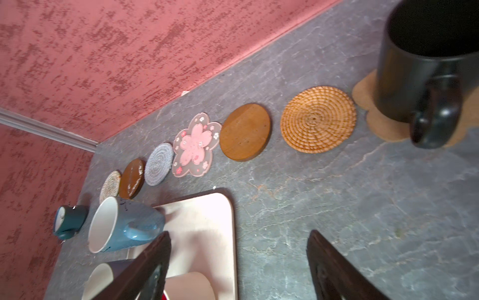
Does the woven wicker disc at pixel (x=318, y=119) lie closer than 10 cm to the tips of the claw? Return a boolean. false
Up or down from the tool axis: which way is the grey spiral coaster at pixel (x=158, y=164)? down
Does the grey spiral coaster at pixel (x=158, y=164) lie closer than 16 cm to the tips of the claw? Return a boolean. false
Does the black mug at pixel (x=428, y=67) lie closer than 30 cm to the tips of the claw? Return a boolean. true
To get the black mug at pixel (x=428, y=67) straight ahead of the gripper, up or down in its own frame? up
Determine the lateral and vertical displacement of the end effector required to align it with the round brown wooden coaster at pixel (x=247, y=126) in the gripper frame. right by 1.7 cm, down by 2.2 cm
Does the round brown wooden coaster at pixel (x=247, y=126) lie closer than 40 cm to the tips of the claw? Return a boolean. true
